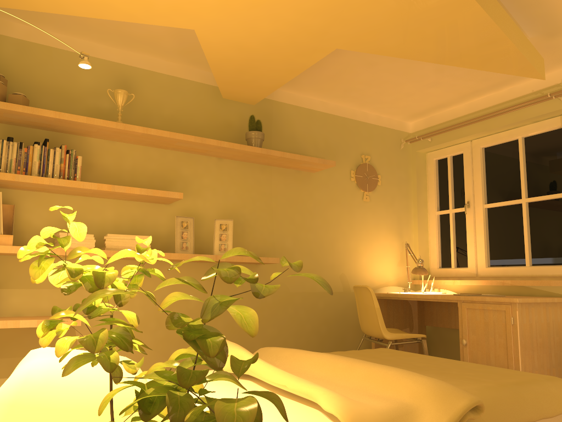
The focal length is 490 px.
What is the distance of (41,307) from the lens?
117 inches

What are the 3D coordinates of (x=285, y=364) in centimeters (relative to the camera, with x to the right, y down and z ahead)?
(2, 69, 219)

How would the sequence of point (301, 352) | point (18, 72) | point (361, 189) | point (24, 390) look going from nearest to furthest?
point (24, 390) < point (301, 352) < point (18, 72) < point (361, 189)

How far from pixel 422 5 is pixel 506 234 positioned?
7.84 feet

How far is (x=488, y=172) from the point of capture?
4.27 m

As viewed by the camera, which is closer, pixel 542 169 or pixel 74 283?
pixel 74 283

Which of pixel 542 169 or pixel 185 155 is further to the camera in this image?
pixel 542 169

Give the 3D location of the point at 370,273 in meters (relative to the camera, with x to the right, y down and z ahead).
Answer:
(0.80, 0.57, 4.39)

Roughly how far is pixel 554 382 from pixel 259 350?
4.35ft

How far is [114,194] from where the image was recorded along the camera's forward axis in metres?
3.10

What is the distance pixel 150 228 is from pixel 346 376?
197cm

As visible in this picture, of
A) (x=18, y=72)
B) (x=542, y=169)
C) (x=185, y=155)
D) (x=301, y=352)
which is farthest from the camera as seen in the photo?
(x=542, y=169)

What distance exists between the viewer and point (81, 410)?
119 cm

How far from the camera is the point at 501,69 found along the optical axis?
10.1ft

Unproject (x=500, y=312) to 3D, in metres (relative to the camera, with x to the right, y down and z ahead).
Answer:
(1.42, 0.66, 3.15)

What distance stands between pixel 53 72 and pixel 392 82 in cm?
250

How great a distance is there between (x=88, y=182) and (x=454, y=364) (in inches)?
88.7

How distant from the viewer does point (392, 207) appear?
4.63m

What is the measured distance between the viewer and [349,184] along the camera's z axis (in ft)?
14.4

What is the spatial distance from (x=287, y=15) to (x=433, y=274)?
305 centimetres

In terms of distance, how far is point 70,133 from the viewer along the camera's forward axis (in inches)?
125

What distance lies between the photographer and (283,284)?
390cm

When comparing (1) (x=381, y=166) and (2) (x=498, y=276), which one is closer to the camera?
(2) (x=498, y=276)
